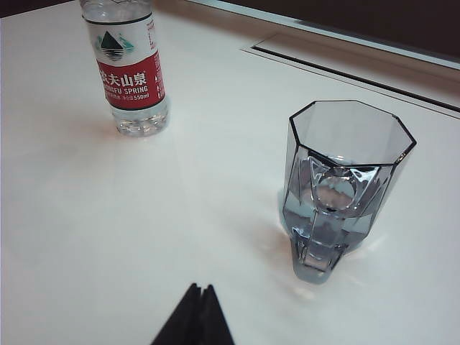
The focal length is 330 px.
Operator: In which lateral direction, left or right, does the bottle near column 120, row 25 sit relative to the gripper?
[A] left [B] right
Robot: A
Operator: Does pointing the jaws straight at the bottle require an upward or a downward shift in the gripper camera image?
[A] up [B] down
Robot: A
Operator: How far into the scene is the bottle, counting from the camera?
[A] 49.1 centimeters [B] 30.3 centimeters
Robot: B
